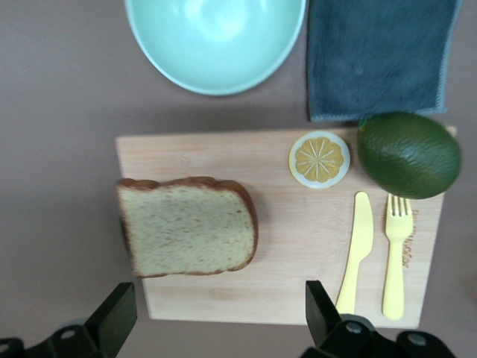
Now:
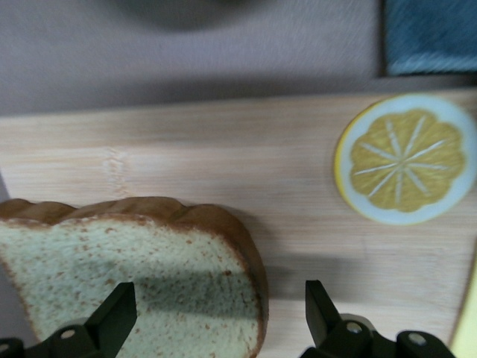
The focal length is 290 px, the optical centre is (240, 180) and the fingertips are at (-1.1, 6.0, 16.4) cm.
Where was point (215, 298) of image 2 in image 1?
[232, 225]
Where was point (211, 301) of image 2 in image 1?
[230, 227]
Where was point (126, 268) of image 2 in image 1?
[188, 211]
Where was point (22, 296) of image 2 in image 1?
[129, 229]
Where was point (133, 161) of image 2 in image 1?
[192, 158]
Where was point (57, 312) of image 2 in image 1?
[147, 238]
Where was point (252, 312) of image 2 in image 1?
[250, 232]
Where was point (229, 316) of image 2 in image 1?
[239, 235]
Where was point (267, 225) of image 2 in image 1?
[257, 190]
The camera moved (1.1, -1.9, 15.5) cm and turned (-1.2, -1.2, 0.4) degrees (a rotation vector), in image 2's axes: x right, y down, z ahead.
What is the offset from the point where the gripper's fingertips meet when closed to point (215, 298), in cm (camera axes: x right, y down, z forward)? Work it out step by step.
In image 1: (232, 225)
Lens distortion: small
Corrected for the turn = (232, 225) rotated by (1.2, 1.2, -0.4) degrees = (238, 219)
Shift in y = 219 - 298 = -79 px
Pixels from centre = 219 - 180 = 39 px
Depth = (focal length × move down - pixels from centre × move ahead) / shift = (290 × (-1.9) - 39 × 15.5) / (-79) = (-551 - 604.5) / (-79) = -1155.5 / (-79) = 14.6 cm
Right of the camera = (x - centre x) × depth / focal length = (215 - 240) × 14.6 / 290 = -1.3 cm
Down from the camera = (y - centre y) × depth / focal length = (298 - 180) × 14.6 / 290 = 5.9 cm
From the fingertips = (right, down, depth) - fingertips = (-1.3, 5.9, 14.6) - (-1.1, 6.0, 16.4) = (-0.2, -0.1, -1.8) cm
Between the fingers? yes
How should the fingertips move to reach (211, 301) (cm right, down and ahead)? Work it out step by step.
In image 1: (230, 227)
Lens distortion: small
Corrected for the turn = (230, 227) rotated by (1.2, 1.2, -0.4) degrees = (236, 221)
Shift in y = 221 - 301 = -80 px
Pixels from centre = 221 - 180 = 41 px
Depth = (focal length × move down - pixels from centre × move ahead) / shift = (290 × (-1.9) - 41 × 15.5) / (-80) = (-551 - 635.5) / (-80) = -1186.5 / (-80) = 14.8 cm
Right of the camera = (x - centre x) × depth / focal length = (211 - 240) × 14.8 / 290 = -1.5 cm
Down from the camera = (y - centre y) × depth / focal length = (301 - 180) × 14.8 / 290 = 6.2 cm
From the fingertips = (right, down, depth) - fingertips = (-1.5, 6.2, 14.8) - (-1.1, 6.0, 16.4) = (-0.4, 0.2, -1.6) cm
Between the fingers? yes
